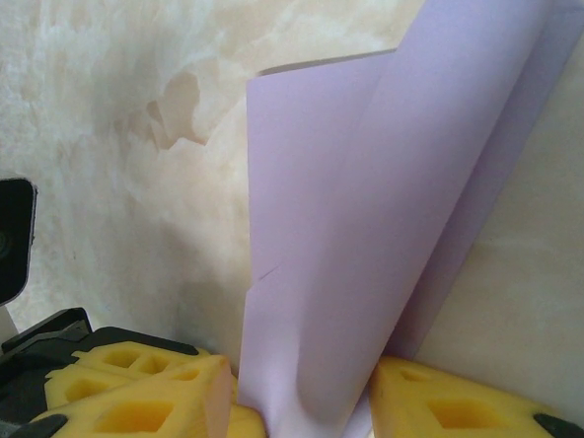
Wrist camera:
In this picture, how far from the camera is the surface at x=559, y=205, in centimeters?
~6.5 cm
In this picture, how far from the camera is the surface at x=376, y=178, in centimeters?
~7.7 cm
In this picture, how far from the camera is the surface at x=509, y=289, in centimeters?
~7.2 cm
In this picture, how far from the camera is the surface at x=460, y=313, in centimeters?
~7.9 cm
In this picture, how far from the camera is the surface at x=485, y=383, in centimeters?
~7.6 cm
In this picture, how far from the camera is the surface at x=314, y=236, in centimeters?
~9.8 cm
